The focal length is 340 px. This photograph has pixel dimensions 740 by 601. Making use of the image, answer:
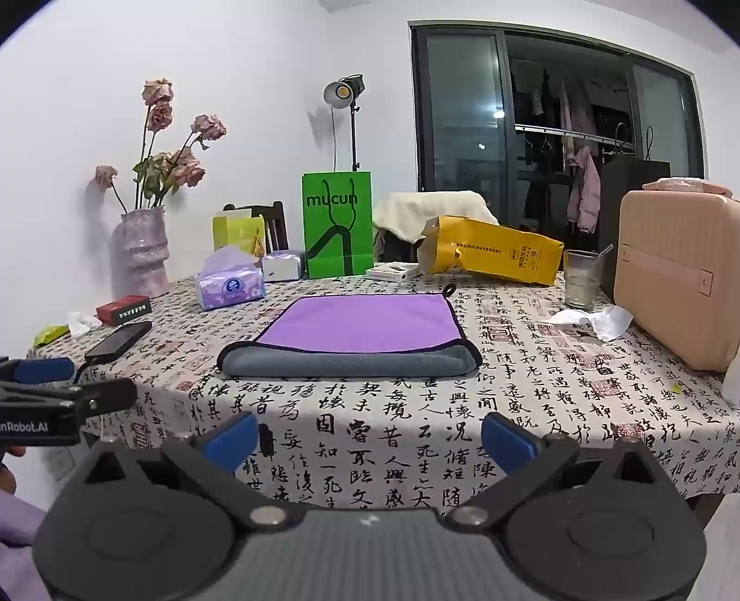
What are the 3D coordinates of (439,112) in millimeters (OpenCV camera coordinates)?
(474, -1560, 2041)

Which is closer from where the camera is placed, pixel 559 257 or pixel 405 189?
pixel 559 257

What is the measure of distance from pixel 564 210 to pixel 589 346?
335.6cm

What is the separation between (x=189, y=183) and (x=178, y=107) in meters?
0.48

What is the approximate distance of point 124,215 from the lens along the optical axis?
2.232 ft

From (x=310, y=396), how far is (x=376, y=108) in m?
2.18

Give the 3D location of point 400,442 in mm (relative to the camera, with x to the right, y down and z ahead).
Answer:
(25, 97, 292)

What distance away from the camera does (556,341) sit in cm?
43.7

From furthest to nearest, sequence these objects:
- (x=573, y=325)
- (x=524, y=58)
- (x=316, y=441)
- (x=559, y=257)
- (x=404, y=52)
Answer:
1. (x=524, y=58)
2. (x=404, y=52)
3. (x=559, y=257)
4. (x=573, y=325)
5. (x=316, y=441)

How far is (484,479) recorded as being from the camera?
0.939ft

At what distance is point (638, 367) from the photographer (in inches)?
13.63

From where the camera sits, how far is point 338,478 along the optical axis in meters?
0.32

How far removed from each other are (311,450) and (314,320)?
0.27 meters

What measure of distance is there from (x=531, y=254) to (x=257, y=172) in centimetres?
123.6

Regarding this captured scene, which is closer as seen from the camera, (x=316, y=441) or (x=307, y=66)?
(x=316, y=441)

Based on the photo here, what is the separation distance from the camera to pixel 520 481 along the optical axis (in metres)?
0.07

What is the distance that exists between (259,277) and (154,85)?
54.1 cm

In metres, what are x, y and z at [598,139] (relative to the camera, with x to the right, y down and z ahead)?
(2.093, -1.786, 2.302)

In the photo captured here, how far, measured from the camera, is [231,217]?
81.7 cm

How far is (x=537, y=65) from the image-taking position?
7.985 ft

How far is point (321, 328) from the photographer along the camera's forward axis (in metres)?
0.51

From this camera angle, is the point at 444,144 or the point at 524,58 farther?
the point at 524,58

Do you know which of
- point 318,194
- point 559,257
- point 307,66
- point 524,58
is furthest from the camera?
point 524,58
